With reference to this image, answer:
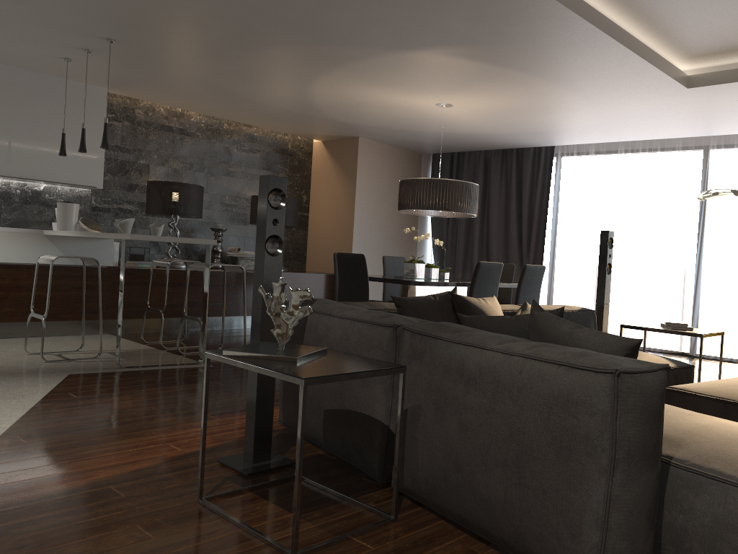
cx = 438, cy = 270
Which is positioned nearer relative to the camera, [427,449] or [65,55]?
[427,449]

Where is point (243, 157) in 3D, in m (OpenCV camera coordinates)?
(-2.49, -1.45, 8.12)

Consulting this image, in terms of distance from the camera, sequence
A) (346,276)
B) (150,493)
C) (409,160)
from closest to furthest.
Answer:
(150,493)
(346,276)
(409,160)

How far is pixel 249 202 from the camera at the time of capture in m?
8.21

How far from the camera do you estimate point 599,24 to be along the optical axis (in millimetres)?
4087

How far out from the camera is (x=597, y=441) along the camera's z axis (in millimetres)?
1776

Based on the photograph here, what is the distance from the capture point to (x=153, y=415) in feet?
11.5

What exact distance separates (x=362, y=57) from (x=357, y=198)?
3468 mm

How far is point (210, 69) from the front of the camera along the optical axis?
18.3ft

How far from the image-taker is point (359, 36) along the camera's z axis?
177 inches

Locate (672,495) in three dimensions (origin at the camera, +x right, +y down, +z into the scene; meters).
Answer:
(0.70, 0.68, 1.90)

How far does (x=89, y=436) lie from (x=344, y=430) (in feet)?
4.26

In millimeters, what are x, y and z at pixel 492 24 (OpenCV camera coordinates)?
(352, -1599, 4128)

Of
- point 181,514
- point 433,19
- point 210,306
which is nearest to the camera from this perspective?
point 181,514

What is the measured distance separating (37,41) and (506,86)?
384cm

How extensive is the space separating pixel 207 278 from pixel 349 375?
338 centimetres

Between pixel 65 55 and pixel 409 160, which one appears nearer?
pixel 65 55

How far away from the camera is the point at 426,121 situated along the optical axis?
7136 mm

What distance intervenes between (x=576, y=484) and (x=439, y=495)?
25.2 inches

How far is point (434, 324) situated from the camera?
2499mm

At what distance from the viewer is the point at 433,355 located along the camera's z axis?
2.36m

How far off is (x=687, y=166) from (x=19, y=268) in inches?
279

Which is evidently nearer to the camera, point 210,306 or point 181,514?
point 181,514
